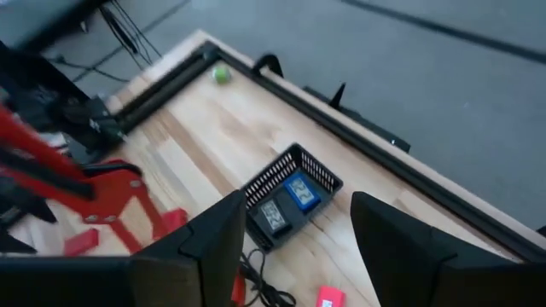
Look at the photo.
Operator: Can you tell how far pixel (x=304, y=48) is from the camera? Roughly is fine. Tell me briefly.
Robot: It's 210 centimeters away.
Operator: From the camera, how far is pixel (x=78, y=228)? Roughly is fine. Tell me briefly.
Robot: It's roughly 56 centimeters from the lens.
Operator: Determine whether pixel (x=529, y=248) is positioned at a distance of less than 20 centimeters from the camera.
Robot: no
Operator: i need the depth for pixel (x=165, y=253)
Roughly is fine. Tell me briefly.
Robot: It's about 6 centimeters away.
